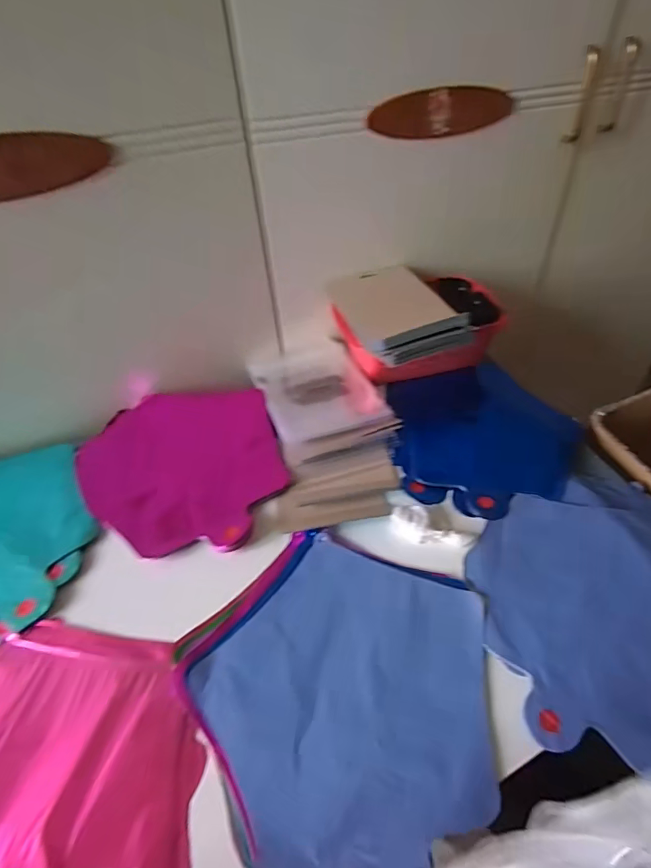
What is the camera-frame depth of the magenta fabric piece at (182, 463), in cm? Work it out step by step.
Edge pixels: (76, 474), (290, 474)
Actual span across the view ≈ 23.9 cm
Apparent span = 290 − 76 = 214 px
Focal length ≈ 480 px
Depth = focal length × actual span / apparent span = 480 × 23.9 / 214 = 53.6 cm
